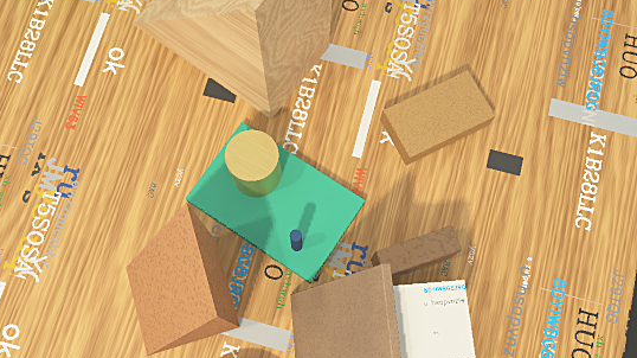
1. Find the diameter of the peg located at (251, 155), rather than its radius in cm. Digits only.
3
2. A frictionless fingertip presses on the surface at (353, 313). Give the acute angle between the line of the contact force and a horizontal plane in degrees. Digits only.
25
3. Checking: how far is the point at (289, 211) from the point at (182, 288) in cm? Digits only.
11
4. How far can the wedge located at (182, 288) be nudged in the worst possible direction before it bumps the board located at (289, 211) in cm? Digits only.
1
